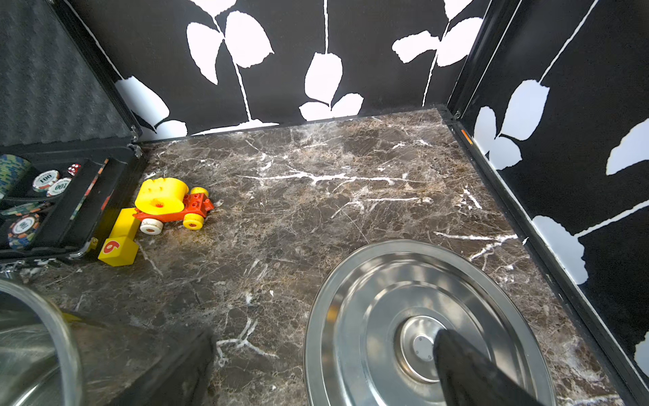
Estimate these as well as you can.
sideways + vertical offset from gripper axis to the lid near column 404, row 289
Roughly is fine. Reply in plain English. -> It's 4 in right and 5 in down.
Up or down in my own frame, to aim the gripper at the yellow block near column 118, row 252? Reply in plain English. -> Shift down.
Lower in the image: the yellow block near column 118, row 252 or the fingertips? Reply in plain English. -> In the image, the fingertips appear lower than the yellow block near column 118, row 252.
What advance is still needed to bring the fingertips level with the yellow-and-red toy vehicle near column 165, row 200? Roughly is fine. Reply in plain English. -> About 9 in.
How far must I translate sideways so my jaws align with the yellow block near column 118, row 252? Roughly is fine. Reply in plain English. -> Maybe 11 in left.
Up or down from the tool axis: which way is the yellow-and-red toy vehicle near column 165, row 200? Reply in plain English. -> It's down.
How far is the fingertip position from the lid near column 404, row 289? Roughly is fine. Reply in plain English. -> About 9 in straight-line.
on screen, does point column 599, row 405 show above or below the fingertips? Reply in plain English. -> In the photo, point column 599, row 405 is below the fingertips.
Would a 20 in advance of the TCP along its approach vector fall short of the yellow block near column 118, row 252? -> Nope
